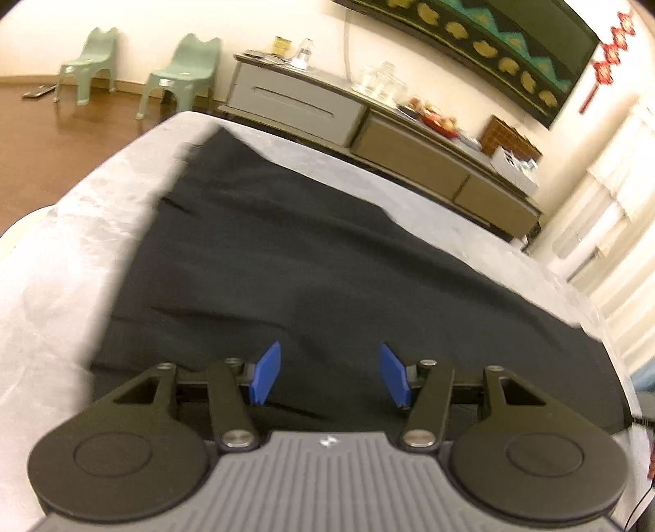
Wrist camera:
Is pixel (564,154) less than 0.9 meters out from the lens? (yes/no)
no
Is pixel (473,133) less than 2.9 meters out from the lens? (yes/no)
yes
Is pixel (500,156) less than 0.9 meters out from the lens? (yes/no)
no
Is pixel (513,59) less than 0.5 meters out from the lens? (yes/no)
no
